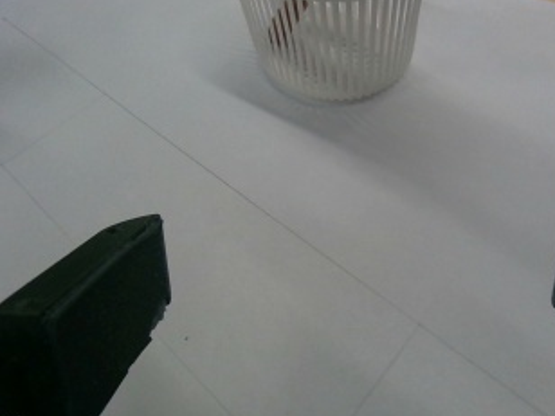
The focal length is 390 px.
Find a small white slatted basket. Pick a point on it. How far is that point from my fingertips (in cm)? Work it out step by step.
Where the fingertips would meet: at (354, 231), depth ≈ 11.2 cm
Small white slatted basket: at (334, 38), depth ≈ 24.2 cm
Forward = object depth - fingertip depth = 24.2 - 11.2 = 13.0 cm
Right of the fingertips ≈ -0.2 cm
Down from the fingertips ≈ -11.2 cm
Total distance = sqrt(forward^2 + right^2 + down^2) = sqrt(13.0^2 + (-0.2)^2 + (-11.2)^2) = 17.2 cm
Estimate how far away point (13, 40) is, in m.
0.38
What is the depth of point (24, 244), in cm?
25.1
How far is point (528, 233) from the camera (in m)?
0.22
